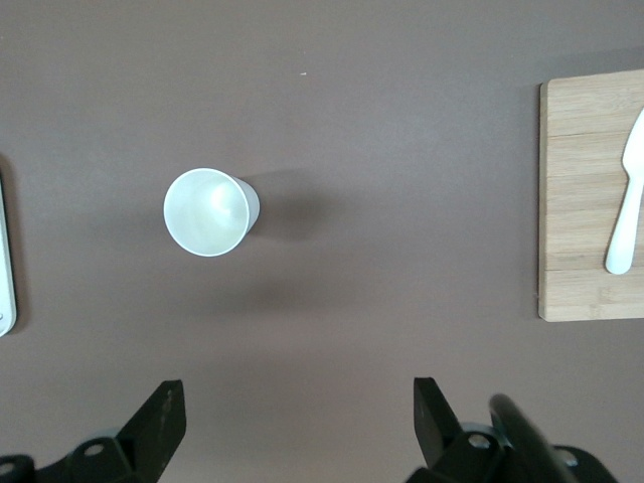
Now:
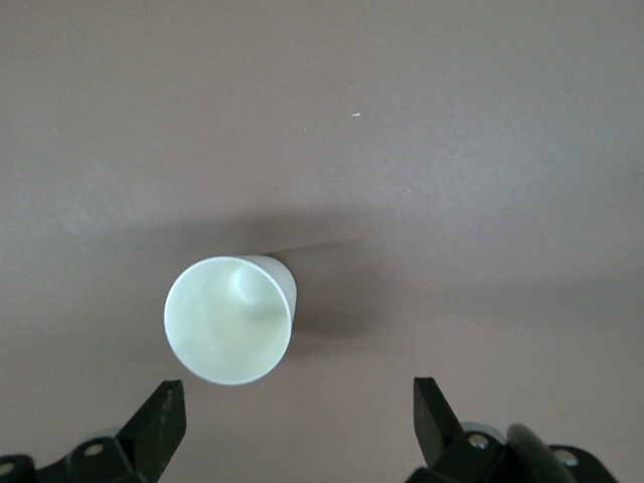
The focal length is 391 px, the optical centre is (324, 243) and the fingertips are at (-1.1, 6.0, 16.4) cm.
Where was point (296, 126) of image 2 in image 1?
[258, 81]
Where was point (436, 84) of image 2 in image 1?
[362, 51]
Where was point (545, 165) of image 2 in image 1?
[439, 112]
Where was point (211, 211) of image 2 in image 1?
[197, 145]
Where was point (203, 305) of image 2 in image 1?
[191, 211]
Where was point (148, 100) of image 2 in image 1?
[146, 59]
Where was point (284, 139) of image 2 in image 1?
[249, 91]
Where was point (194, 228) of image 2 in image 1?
[184, 158]
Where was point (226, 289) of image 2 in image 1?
[208, 202]
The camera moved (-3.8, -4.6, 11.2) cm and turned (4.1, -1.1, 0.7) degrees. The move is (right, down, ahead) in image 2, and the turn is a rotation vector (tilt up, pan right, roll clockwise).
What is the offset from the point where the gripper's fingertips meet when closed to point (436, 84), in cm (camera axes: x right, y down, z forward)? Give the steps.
Same point in image 1: (362, 51)
Lens distortion: small
With the camera's turn undone = (362, 51) rotated by (-4.1, 1.1, -0.7) degrees = (366, 84)
Parallax in x = 366 − 436 = -70 px
Pixels from centre = 366 − 324 = 42 px
Depth = (focal length × move right − pixels from centre × move ahead) / parallax = (391 × (-3.8) − 42 × 11.2) / (-70) = (-1485.8 − 470.4) / (-70) = -1956.2 / (-70) = 27.9 cm
Right of the camera = (x − centre x) × depth / focal length = (436 − 324) × 27.9 / 391 = 8.0 cm
Down from the camera = (y − centre y) × depth / focal length = (84 − 243) × 27.9 / 391 = -11.3 cm
From the fingertips = (right, down, depth) − fingertips = (8.0, -11.3, 27.9) − (-1.1, 6.0, 16.4) = (9.1, -17.3, 11.5) cm
Between the fingers? no
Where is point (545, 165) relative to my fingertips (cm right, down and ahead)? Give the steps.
Same point in image 1: (439, 112)
Lens distortion: small
With the camera's turn undone = (439, 112) rotated by (-4.1, 1.1, -0.7) degrees = (443, 140)
Parallax in x = 443 − 545 = -102 px
Pixels from centre = 443 − 324 = 119 px
Depth = (focal length × move right − pixels from centre × move ahead) / parallax = (391 × (-3.8) − 119 × 11.2) / (-102) = (-1485.8 − 1332.8) / (-102) = -2818.6 / (-102) = 27.6 cm
Right of the camera ≈ 15.8 cm
Down from the camera ≈ -5.5 cm
From the fingertips = (right, down, depth) − fingertips = (15.8, -5.5, 27.6) − (-1.1, 6.0, 16.4) = (16.9, -11.5, 11.2) cm
Between the fingers? no
